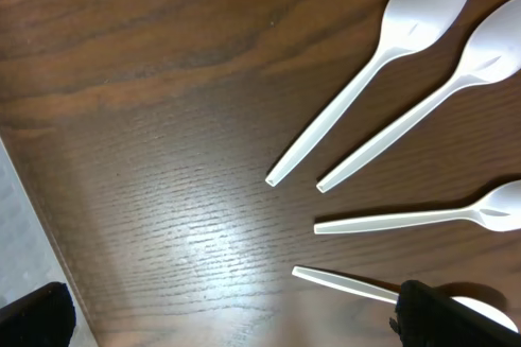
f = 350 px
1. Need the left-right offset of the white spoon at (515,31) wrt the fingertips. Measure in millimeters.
Right: 158 mm.
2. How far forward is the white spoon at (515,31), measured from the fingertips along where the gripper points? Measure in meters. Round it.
About 0.14 m.
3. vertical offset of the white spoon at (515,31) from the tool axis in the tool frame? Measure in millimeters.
Up: 69 mm.
